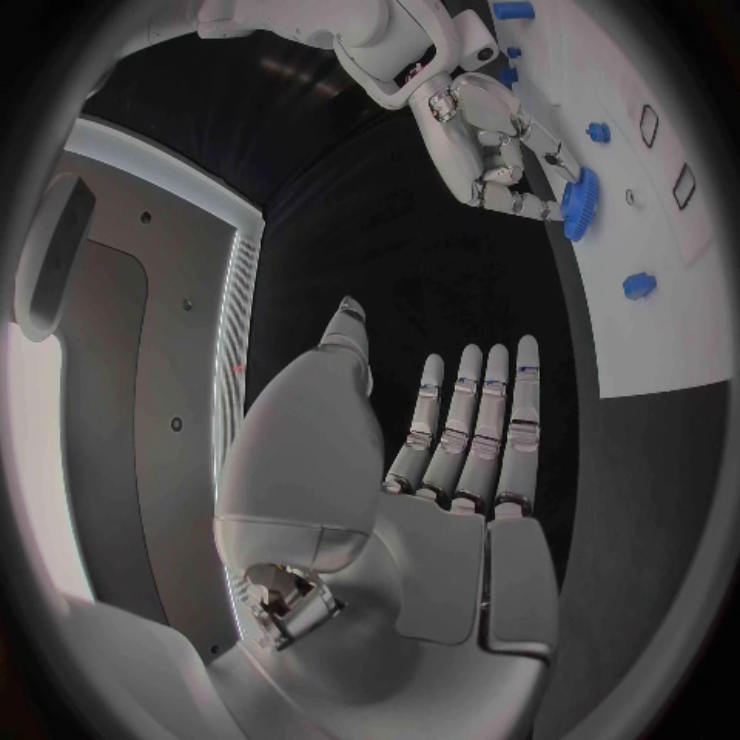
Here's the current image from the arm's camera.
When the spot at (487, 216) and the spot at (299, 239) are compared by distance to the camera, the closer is the spot at (487, 216).
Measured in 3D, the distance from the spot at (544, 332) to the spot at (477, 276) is 23 centimeters.
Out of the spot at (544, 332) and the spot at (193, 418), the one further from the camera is the spot at (193, 418).
